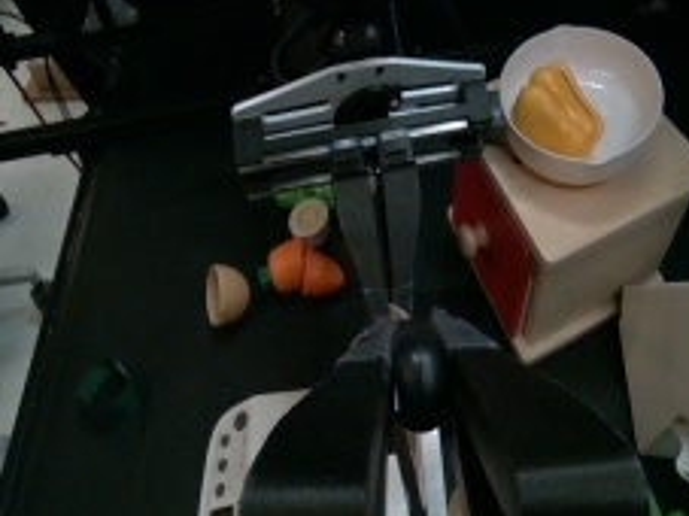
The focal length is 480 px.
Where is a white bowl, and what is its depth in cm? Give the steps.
Position in the image: (623, 80)
Endpoints: (552, 28), (612, 178)
Apparent size = sqrt((612 - 552)^2 + (178 - 28)^2) = 162 px
Physical size ≈ 12.5 cm
Depth = focal length * physical size / apparent size = 480 * 12.5 / 162 = 37.0 cm
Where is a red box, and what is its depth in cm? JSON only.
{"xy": [578, 232], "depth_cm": 33.3}
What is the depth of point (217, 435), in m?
0.368
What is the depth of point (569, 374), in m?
0.403
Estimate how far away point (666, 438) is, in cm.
33.9
